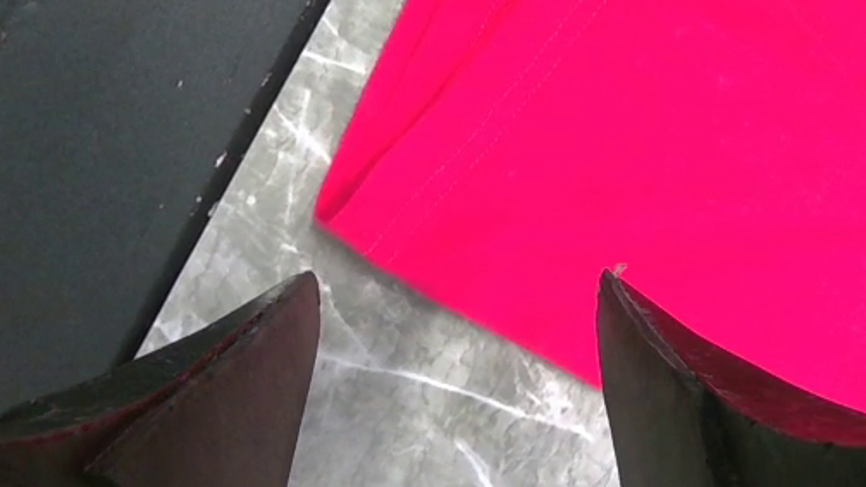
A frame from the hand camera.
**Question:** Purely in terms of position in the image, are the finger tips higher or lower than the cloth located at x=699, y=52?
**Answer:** lower

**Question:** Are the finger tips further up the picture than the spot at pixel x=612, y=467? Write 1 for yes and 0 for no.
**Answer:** 1

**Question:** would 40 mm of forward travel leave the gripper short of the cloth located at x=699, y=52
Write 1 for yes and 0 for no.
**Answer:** 1

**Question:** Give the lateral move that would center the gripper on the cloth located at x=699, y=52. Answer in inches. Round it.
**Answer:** right: 3 in

